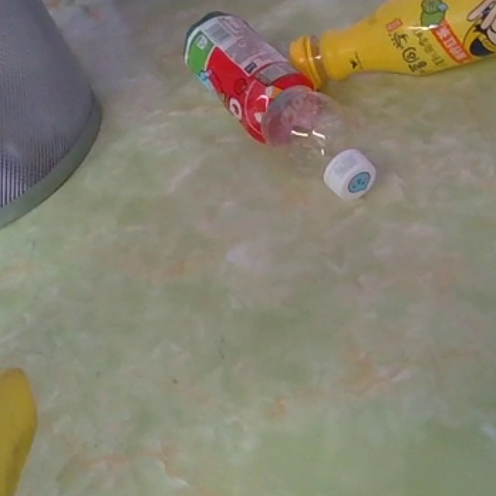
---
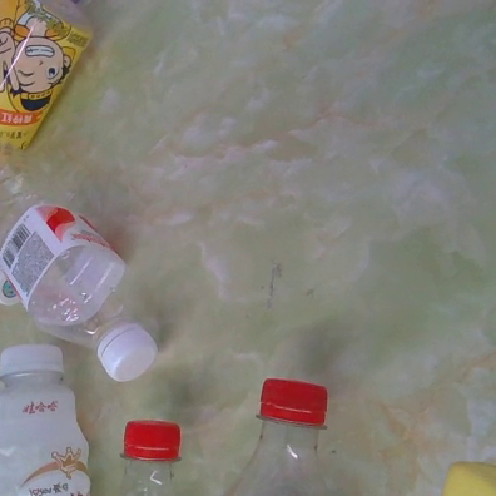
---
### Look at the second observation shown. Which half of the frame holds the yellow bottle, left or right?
left

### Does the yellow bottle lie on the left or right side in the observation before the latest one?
right

